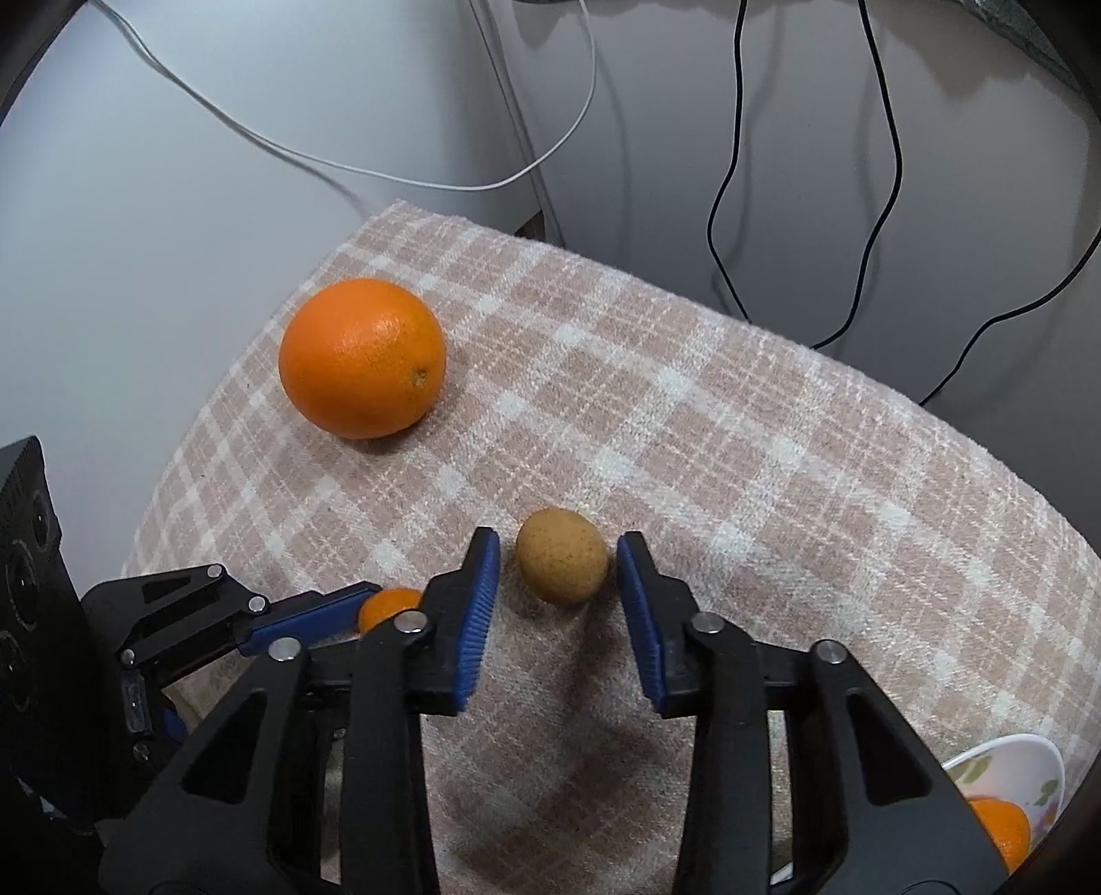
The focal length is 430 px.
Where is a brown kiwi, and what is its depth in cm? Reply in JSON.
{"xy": [561, 565], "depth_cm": 11.0}
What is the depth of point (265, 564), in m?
0.158
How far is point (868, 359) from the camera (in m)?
0.304
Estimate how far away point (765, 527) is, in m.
0.123
